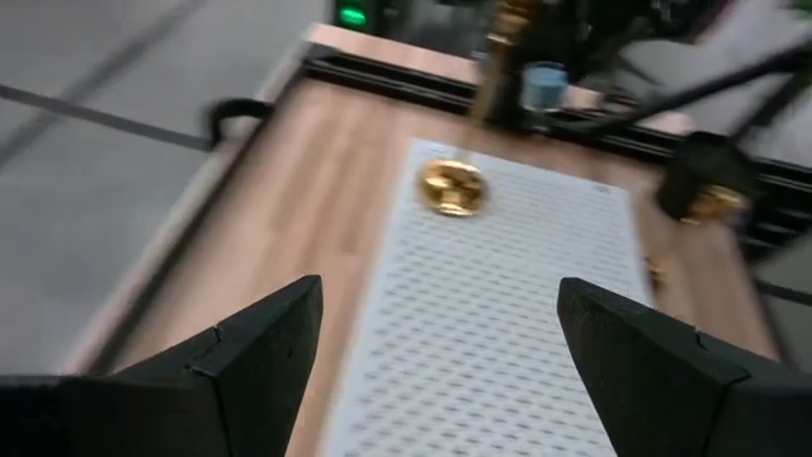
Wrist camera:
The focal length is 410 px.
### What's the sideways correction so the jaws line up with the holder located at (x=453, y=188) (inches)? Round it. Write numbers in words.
Right: one inch.

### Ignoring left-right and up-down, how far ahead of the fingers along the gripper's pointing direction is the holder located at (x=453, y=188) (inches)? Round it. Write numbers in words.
Eleven inches.

